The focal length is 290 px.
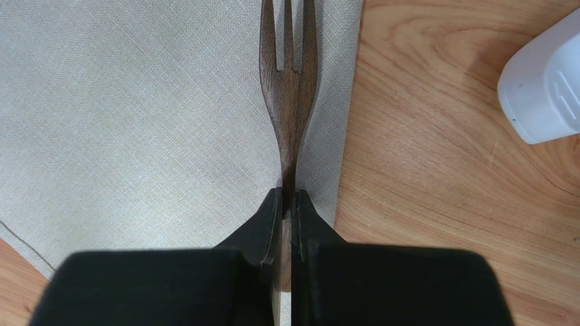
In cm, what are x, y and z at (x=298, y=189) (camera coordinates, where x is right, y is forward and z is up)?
(0.6, 15.7, -1.5)

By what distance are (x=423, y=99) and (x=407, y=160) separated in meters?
0.030

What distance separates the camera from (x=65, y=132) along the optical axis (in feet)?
0.566

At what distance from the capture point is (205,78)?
0.473 feet

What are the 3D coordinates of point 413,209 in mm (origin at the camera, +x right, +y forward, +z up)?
(66, 151, -25)

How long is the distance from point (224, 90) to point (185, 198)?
0.232 feet

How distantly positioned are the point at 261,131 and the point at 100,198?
11.9cm

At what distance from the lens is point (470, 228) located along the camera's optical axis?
149mm

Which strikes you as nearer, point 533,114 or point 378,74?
point 533,114

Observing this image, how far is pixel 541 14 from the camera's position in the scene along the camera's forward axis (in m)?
0.112

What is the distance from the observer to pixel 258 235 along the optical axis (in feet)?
0.284

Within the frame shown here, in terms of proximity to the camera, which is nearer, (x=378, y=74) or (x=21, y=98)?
(x=378, y=74)

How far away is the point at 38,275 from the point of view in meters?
0.228

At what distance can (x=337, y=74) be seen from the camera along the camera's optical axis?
0.433 feet

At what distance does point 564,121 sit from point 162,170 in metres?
0.181

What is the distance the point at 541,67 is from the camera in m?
0.098

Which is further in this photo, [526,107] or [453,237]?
[453,237]
